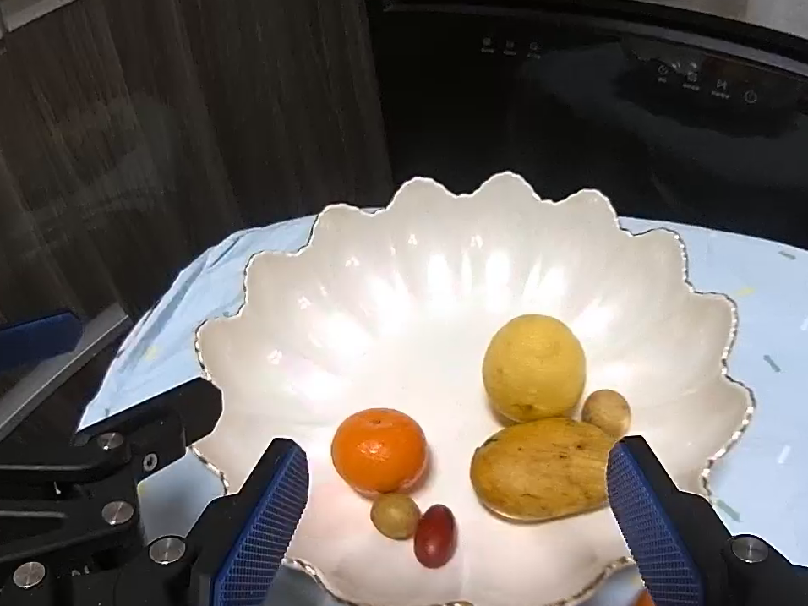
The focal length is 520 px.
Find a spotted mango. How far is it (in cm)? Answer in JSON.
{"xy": [540, 467], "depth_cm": 22.0}
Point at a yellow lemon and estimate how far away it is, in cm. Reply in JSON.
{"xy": [534, 368], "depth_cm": 24.5}
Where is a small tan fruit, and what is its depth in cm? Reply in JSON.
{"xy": [395, 515], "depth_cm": 22.3}
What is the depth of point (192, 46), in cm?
43.6
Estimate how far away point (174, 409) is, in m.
0.128
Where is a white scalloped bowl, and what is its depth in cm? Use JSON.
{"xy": [365, 308], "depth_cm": 33.6}
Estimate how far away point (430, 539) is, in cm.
21.7
